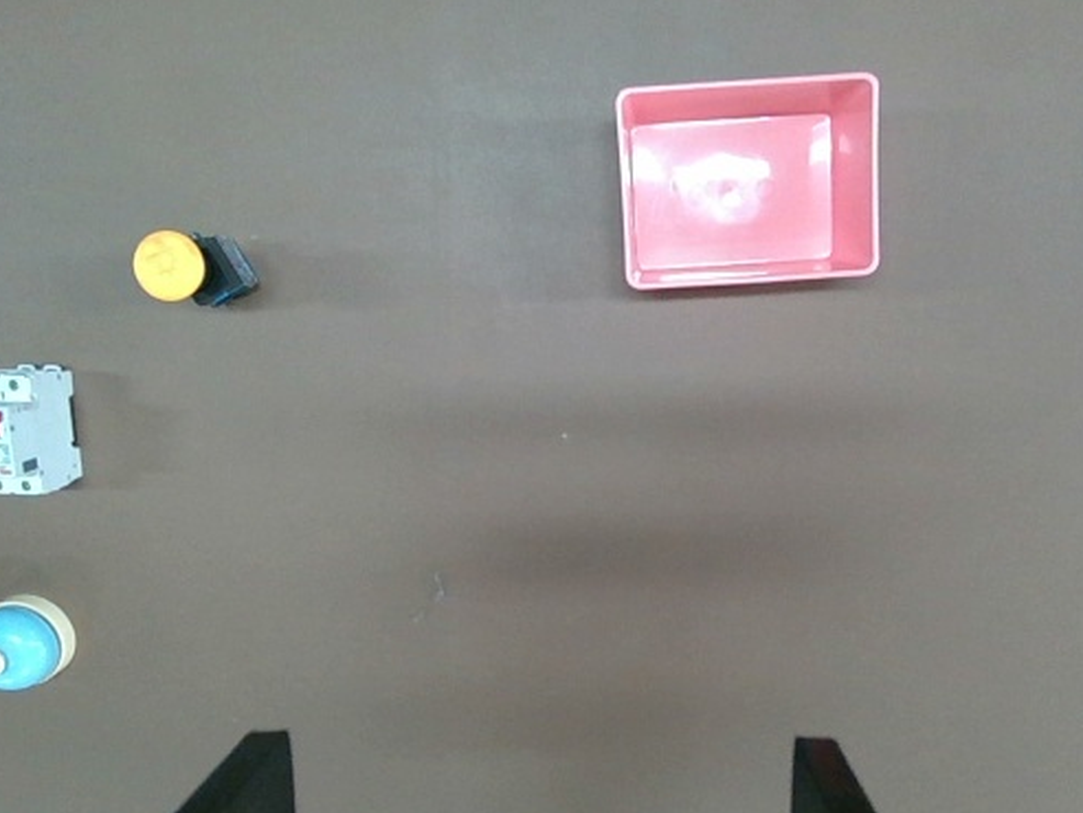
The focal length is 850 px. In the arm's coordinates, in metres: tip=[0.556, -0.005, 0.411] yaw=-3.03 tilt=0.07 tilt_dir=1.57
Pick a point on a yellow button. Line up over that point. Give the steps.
Yellow button: at (168, 266)
Going straight down, the gripper lands at: (589, 426)
Offset right in the image ≈ -0.233 m
Offset up in the image ≈ 0.107 m
Image right, in the arm's axes = (cos(yaw), sin(yaw)) = (cos(-3.03), sin(-3.03)) = (-0.994, -0.111)
Image up, in the arm's axes = (-sin(yaw), cos(yaw)) = (0.111, -0.994)
Move = offset right × image right + offset up × image up = -0.233 × (-0.994, -0.111) + 0.107 × (0.111, -0.994) = (0.243, -0.080) m
Goal = tip + move = (0.556, -0.005) + (0.243, -0.080) = (0.799, -0.085) m
Length of the move = √(0.243² + (-0.080)²) = 0.256 m
Lined up before the move (within 0.02 m)? 0.256 ≥ 0.02, so no
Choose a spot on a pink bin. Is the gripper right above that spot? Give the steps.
Pink bin: at (745, 179)
Going straight down, the gripper lands at: (589, 426)
Offset right in the image ≈ 0.101 m
Offset up in the image ≈ 0.157 m
Image right, in the arm's axes = (cos(yaw), sin(yaw)) = (cos(-3.03), sin(-3.03)) = (-0.994, -0.111)
Image up, in the arm's axes = (-sin(yaw), cos(yaw)) = (0.111, -0.994)
Move = offset right × image right + offset up × image up = 0.101 × (-0.994, -0.111) + 0.157 × (0.111, -0.994) = (-0.083, -0.167) m
Goal = tip + move = (0.556, -0.005) + (-0.083, -0.167) = (0.473, -0.172) m
Length of the move = √((-0.083)² + (-0.167)²) = 0.186 m
Lined up (within 0.02 m)? 0.186 ≥ 0.02, so no
